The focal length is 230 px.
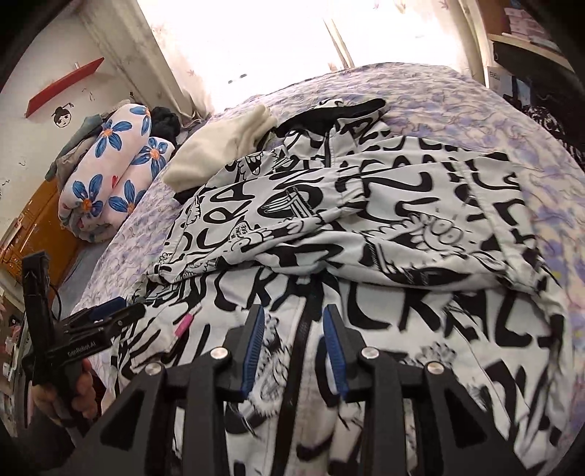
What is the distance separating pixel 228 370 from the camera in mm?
72

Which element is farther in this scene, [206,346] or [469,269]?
[206,346]

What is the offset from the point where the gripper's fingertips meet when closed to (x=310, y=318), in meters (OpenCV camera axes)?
(0.015, 0.028, 0.081)

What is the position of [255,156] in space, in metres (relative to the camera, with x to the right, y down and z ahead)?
(-0.085, -0.213, 0.466)

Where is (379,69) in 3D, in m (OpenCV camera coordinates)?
(0.406, -0.855, 0.734)

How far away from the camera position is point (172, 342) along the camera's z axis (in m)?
0.247

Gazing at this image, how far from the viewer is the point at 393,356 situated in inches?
5.87

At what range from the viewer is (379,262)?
0.210m

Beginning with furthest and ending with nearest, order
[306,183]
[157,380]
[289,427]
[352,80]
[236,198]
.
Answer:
1. [352,80]
2. [236,198]
3. [306,183]
4. [289,427]
5. [157,380]

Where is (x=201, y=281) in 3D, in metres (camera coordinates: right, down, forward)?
(-0.137, 0.043, 0.314)

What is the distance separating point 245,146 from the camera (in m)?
0.487

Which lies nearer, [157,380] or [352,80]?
[157,380]

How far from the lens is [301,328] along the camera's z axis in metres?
0.198

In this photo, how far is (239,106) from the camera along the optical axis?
1182 millimetres

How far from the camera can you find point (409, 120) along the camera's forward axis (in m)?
0.406

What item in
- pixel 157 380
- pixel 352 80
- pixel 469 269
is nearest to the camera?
pixel 157 380

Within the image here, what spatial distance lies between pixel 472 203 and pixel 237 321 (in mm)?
330

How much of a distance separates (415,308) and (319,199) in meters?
0.191

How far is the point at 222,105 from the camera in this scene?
1.318m

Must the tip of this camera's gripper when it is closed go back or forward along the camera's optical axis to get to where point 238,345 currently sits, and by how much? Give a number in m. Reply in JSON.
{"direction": "back", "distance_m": 0.044}

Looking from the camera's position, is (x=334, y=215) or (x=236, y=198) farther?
(x=236, y=198)

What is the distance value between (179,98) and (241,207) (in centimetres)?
140.6

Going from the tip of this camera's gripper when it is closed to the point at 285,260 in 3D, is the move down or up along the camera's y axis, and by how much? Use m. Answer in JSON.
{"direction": "up", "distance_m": 0.026}

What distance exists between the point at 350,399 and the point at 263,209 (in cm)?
31.7

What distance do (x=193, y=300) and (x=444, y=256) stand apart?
12.77 inches

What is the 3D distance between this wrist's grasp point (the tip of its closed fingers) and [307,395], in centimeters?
7.7

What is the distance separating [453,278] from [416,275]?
0.038 meters
